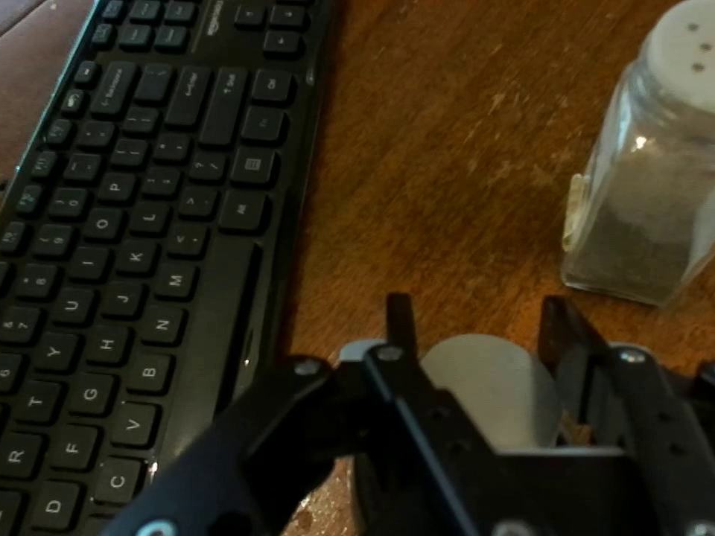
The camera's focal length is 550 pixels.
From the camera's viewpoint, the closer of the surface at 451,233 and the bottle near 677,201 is the bottle near 677,201.
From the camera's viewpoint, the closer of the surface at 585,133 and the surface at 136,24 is the surface at 585,133.
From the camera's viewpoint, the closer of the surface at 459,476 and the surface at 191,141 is the surface at 459,476.
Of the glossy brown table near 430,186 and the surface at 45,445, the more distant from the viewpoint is the glossy brown table near 430,186.
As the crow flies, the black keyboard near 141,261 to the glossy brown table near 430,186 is 0.13 m.
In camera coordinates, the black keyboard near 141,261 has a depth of 0.22 m.
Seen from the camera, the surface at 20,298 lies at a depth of 0.22 m.
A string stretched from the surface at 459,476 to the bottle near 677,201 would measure 0.11 m.
